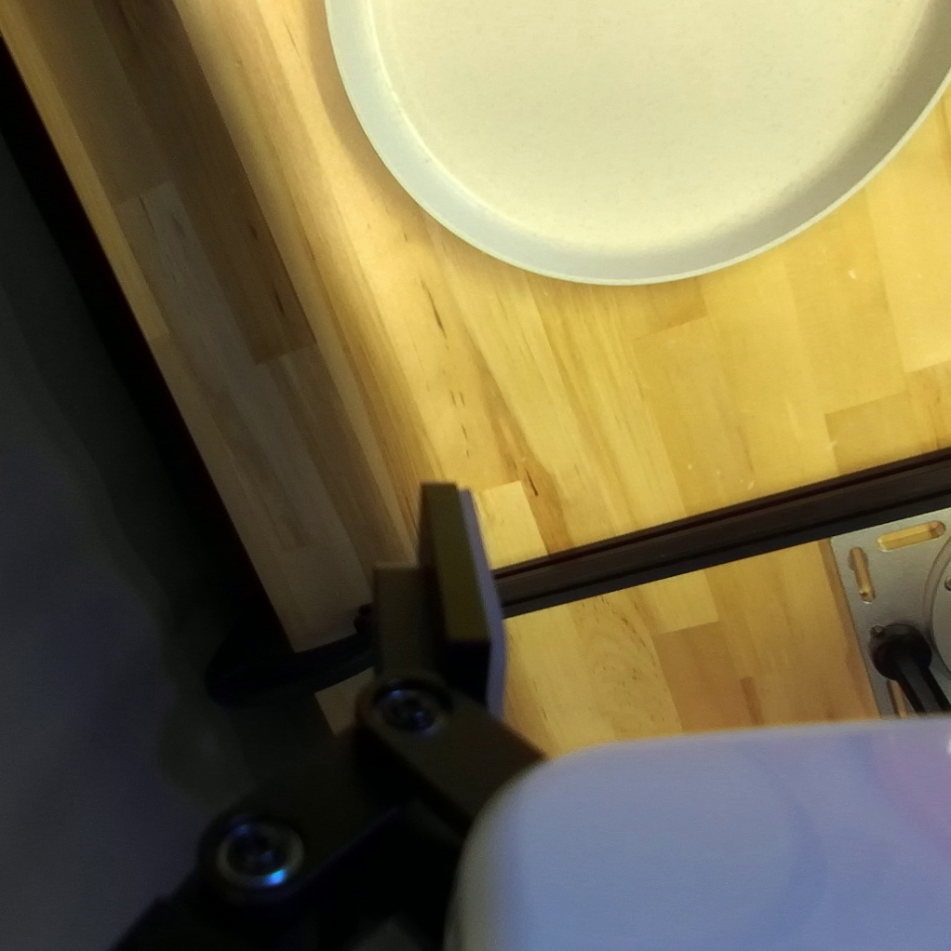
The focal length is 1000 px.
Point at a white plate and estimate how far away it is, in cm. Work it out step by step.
Position in the image: (650, 127)
Opposite edges: (371, 142), (904, 142)
Span in pixels = 904 - 371 = 533 px
Physical span ~ 21.4 cm
Distance = focal length * physical span / span in pixels = 1000 * 21.4 / 533 = 40.2 cm
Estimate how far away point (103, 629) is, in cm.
54.2
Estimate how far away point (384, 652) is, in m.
0.12
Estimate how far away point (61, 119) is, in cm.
47.0
